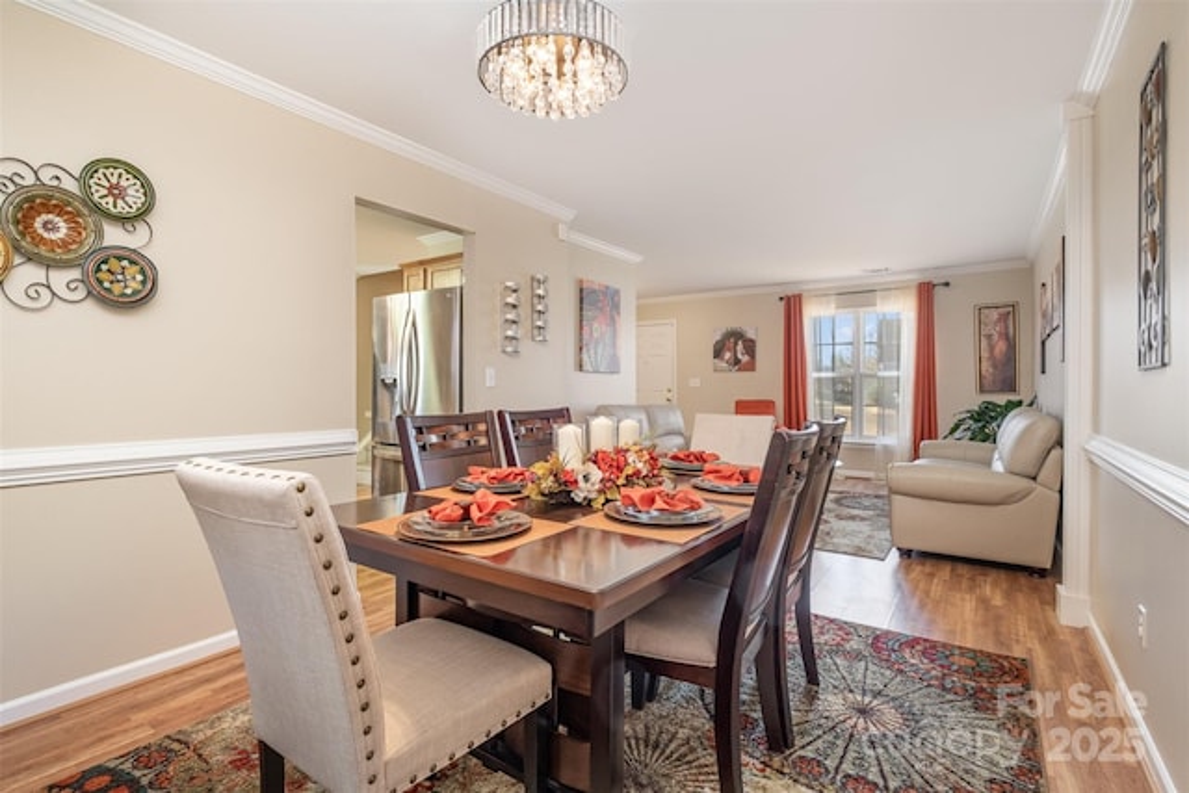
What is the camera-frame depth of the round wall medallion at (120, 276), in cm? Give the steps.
Edge pixels: (81, 276), (158, 276)
Actual size across the view ≈ 28.3 cm
Apparent size = 158 − 81 = 77 px
Focal length ≈ 570 px
Depth = focal length × actual size ÷ apparent size = 570 × 28.3 ÷ 77 = 209.5 cm
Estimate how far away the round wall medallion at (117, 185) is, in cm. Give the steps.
Edge pixels: (80, 189), (154, 189)
Actual size across the view ≈ 27.4 cm
Apparent size = 154 − 80 = 74 px
Depth = focal length × actual size ÷ apparent size = 570 × 27.4 ÷ 74 = 211.1 cm
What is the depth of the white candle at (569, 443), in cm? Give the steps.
Edge pixels: (569, 423), (569, 468)
Actual size across the view ≈ 13.6 cm
Apparent size = 468 − 423 = 45 px
Depth = focal length × actual size ÷ apparent size = 570 × 13.6 ÷ 45 = 172.3 cm
